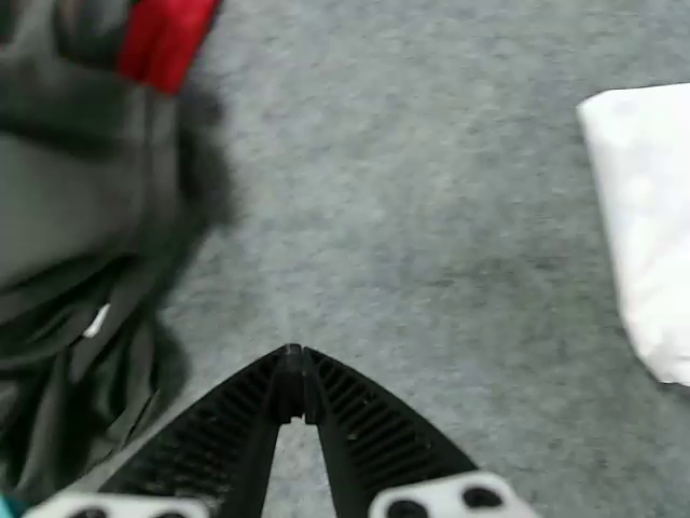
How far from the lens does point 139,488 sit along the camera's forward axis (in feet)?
0.26

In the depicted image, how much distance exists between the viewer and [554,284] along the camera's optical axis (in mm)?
226

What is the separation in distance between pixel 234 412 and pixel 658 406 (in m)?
0.20

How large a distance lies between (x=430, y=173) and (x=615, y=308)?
0.10 m

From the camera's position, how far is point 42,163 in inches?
6.95

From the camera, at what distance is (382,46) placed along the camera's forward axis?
25.0 cm

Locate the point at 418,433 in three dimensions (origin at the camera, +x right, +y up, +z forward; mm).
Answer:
(16, -33, 92)

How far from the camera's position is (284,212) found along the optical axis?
0.781 feet

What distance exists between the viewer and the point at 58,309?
7.90 inches

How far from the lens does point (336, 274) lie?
231mm

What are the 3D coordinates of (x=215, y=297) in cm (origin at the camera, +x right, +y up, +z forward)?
(-5.6, -2.0, 23.3)

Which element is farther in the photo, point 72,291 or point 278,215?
point 278,215

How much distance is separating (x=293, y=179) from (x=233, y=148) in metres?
0.04

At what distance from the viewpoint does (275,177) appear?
0.24 metres

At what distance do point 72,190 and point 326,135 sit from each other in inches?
4.71

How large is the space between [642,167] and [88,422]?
27.7 cm

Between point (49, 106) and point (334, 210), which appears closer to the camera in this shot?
point (49, 106)

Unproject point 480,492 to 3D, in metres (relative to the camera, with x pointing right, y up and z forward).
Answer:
(0.023, -0.036, 0.075)

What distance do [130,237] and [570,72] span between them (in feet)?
0.71

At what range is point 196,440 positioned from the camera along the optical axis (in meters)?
0.09

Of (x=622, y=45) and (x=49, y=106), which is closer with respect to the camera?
(x=49, y=106)
